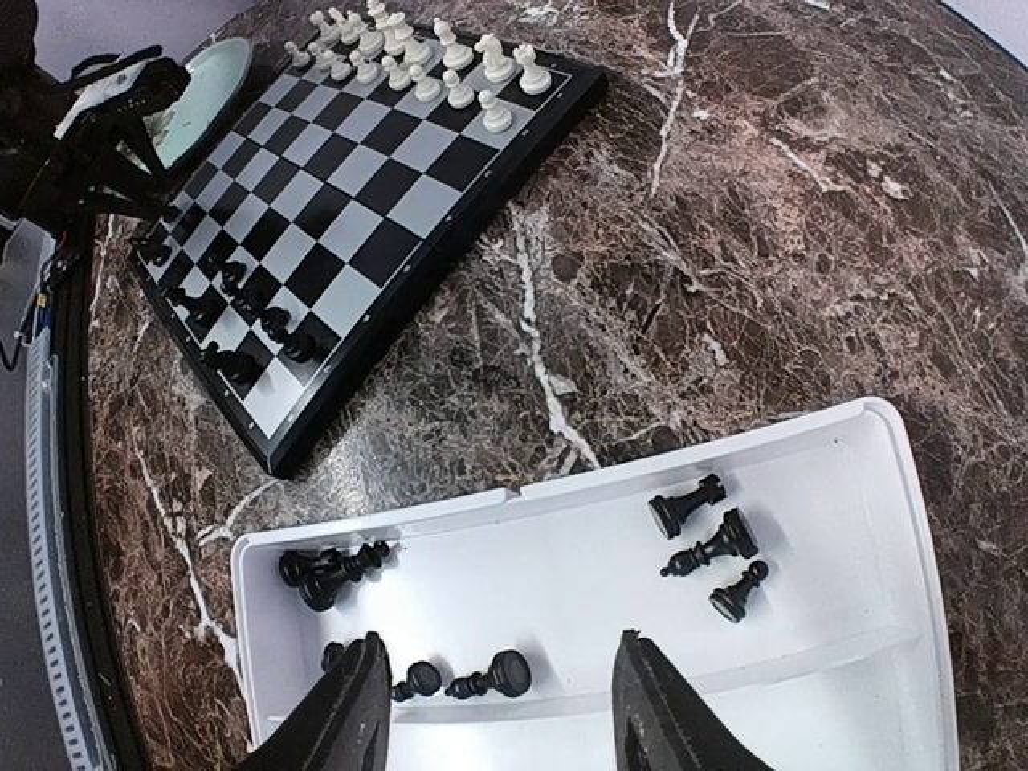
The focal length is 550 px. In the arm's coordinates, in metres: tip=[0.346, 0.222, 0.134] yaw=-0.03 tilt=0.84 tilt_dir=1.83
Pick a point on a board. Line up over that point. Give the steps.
Board: at (347, 191)
Going straight down, the gripper lands at: (593, 618)
Gap right in the image ≈ -0.127 m
Gap up in the image ≈ 0.227 m
Image right, in the arm's axes = (cos(yaw), sin(yaw)) = (cos(-0.03), sin(-0.03)) = (1.000, -0.030)
Image up, in the arm's axes = (-sin(yaw), cos(yaw)) = (0.030, 1.000)
Move = gap right × image right + gap up × image up = -0.127 × (1.000, -0.030) + 0.227 × (0.030, 1.000) = (-0.120, 0.231) m
Target = tip + move = (0.346, 0.222) + (-0.120, 0.231) = (0.226, 0.453) m
Distance to move = √((-0.120)² + 0.231²) = 0.260 m
Already lined up (within 0.02 m)? 0.260 ≥ 0.02, so no
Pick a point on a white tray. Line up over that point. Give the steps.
White tray: at (832, 678)
Going straight down, the gripper lands at: (593, 618)
Gap right in the image ≈ 0.093 m
Gap up in the image ≈ -0.032 m
Image right, in the arm's axes = (cos(yaw), sin(yaw)) = (cos(-0.03), sin(-0.03)) = (1.000, -0.030)
Image up, in the arm's axes = (-sin(yaw), cos(yaw)) = (0.030, 1.000)
Move = gap right × image right + gap up × image up = 0.093 × (1.000, -0.030) + (-0.032) × (0.030, 1.000) = (0.092, -0.035) m
Target = tip + move = (0.346, 0.222) + (0.092, -0.035) = (0.438, 0.187) m
Distance to move = √(0.092² + (-0.035)²) = 0.098 m
Already lined up (within 0.02 m)? 0.098 ≥ 0.02, so no
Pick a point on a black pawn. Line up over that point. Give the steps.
Black pawn: at (672, 513)
Going straight down, the gripper lands at: (593, 618)
Gap right in the image ≈ 0.032 m
Gap up in the image ≈ 0.038 m
Image right, in the arm's axes = (cos(yaw), sin(yaw)) = (cos(-0.03), sin(-0.03)) = (1.000, -0.030)
Image up, in the arm's axes = (-sin(yaw), cos(yaw)) = (0.030, 1.000)
Move = gap right × image right + gap up × image up = 0.032 × (1.000, -0.030) + 0.038 × (0.030, 1.000) = (0.033, 0.037) m
Target = tip + move = (0.346, 0.222) + (0.033, 0.037) = (0.379, 0.259) m
Distance to move = √(0.033² + 0.037²) = 0.050 m
Already lined up (within 0.02 m)? 0.050 ≥ 0.02, so no
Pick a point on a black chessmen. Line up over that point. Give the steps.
Black chessmen: at (730, 601)
Going straight down, the gripper lands at: (593, 618)
Gap right in the image ≈ 0.051 m
Gap up in the image ≈ 0.004 m
Image right, in the arm's axes = (cos(yaw), sin(yaw)) = (cos(-0.03), sin(-0.03)) = (1.000, -0.030)
Image up, in the arm's axes = (-sin(yaw), cos(yaw)) = (0.030, 1.000)
Move = gap right × image right + gap up × image up = 0.051 × (1.000, -0.030) + 0.004 × (0.030, 1.000) = (0.051, 0.002) m
Target = tip + move = (0.346, 0.222) + (0.051, 0.002) = (0.397, 0.224) m
Distance to move = √(0.051² + 0.002²) = 0.051 m
Already lined up (within 0.02 m)? 0.051 ≥ 0.02, so no
